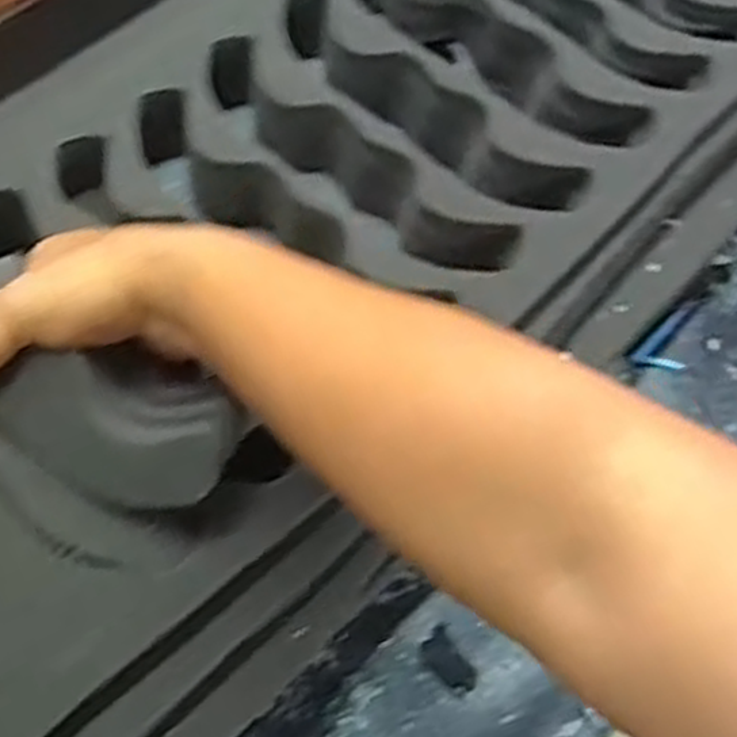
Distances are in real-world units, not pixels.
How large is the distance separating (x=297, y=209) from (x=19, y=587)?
9.98 inches

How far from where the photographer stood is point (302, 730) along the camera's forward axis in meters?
0.512

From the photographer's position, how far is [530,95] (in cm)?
63.8

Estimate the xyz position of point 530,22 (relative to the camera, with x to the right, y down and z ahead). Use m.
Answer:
(0.092, -0.198, 0.621)

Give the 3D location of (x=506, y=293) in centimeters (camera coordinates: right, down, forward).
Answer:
(7.0, -3.8, 54.6)

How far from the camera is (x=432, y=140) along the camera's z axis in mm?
638

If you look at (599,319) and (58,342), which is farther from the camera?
(599,319)

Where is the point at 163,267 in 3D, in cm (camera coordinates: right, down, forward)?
(-8.2, -4.0, 42.3)

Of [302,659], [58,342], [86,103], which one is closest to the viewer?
[58,342]

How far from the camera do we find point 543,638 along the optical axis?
33.2 centimetres

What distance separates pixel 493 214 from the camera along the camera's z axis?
56.1cm

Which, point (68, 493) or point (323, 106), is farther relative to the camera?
point (323, 106)

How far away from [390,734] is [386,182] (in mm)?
303

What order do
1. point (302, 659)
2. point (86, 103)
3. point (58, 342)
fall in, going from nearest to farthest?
point (58, 342), point (302, 659), point (86, 103)

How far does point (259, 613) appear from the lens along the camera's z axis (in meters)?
0.470

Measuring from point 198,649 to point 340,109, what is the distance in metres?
0.308

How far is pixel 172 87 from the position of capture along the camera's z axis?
60.0cm

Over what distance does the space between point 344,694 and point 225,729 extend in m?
0.061

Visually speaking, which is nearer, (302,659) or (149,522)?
(149,522)

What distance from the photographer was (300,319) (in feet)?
1.252

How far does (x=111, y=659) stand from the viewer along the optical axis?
17.01 inches

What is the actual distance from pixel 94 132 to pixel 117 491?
0.228 m
